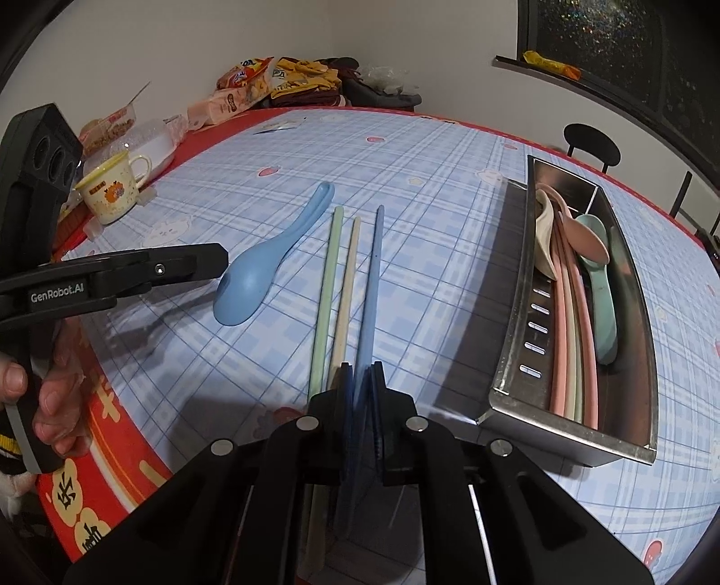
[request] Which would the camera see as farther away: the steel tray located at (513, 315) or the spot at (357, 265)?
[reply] the spot at (357, 265)
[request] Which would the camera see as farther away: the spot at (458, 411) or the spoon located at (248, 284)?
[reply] the spoon located at (248, 284)
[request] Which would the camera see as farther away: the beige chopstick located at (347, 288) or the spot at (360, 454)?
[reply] the beige chopstick located at (347, 288)
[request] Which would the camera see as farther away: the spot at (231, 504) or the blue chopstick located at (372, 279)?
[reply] the blue chopstick located at (372, 279)
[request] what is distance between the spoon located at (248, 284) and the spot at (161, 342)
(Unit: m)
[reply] approx. 0.075 metres
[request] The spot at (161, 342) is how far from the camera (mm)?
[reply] approx. 148 millimetres
